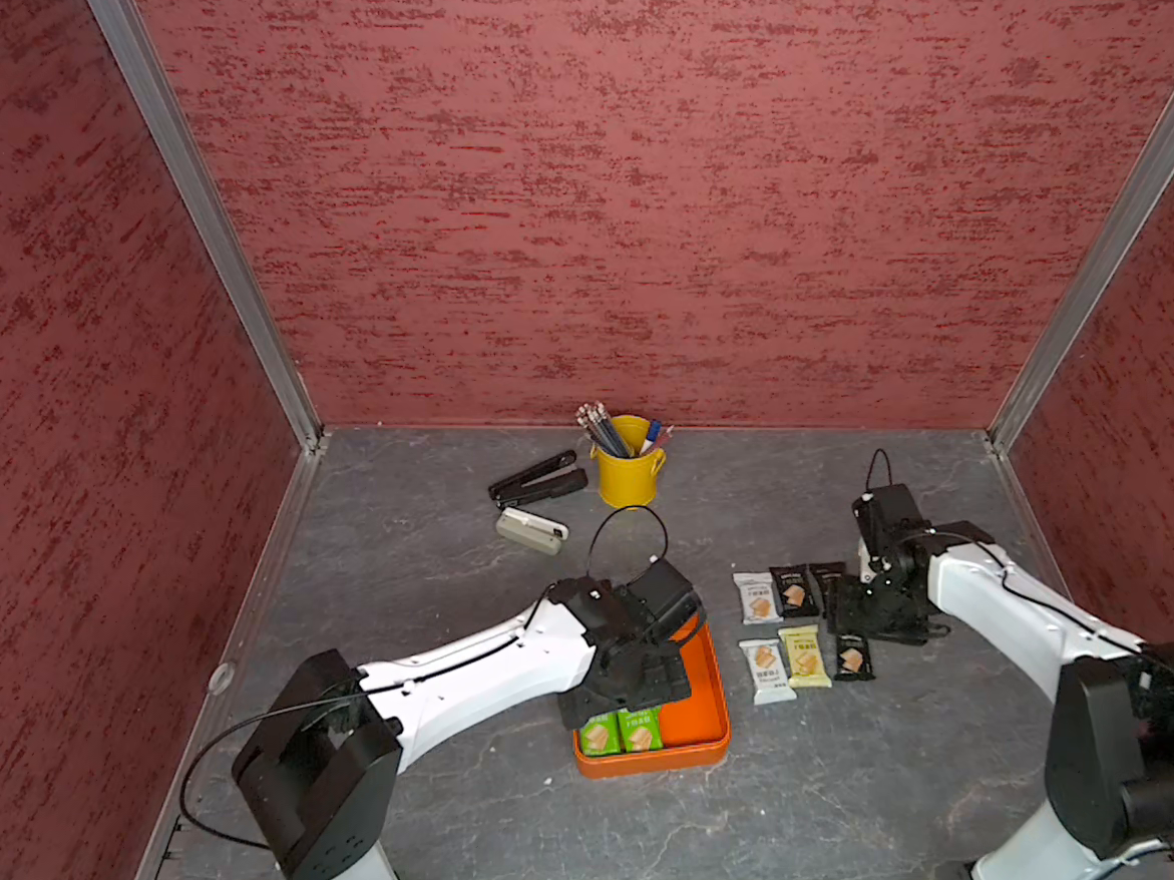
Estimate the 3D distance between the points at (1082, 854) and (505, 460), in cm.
91.4
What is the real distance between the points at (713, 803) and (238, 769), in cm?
54.8
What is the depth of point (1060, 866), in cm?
55.5
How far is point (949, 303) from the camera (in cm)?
107.7
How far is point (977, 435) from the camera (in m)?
1.253
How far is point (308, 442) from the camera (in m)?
1.263
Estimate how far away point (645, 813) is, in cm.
84.5
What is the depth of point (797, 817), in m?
0.844
